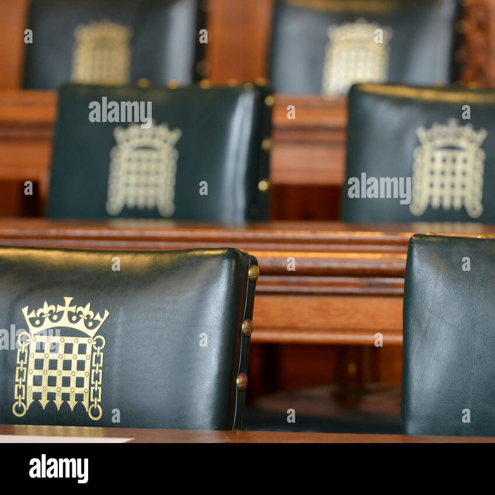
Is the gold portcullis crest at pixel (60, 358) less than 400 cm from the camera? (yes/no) Yes
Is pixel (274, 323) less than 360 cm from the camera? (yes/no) Yes
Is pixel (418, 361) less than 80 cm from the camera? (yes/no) No
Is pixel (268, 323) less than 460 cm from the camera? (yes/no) Yes
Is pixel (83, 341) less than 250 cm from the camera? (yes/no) Yes
